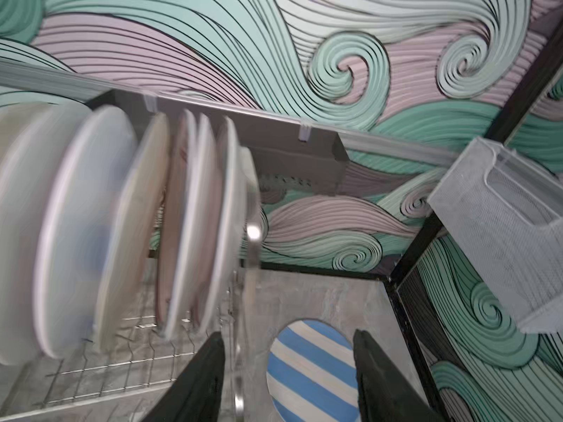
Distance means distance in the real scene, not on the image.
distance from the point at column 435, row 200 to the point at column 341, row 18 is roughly 37.7 cm
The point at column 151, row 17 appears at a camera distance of 38.1 cm.
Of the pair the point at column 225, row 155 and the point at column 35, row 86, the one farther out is the point at column 35, row 86.
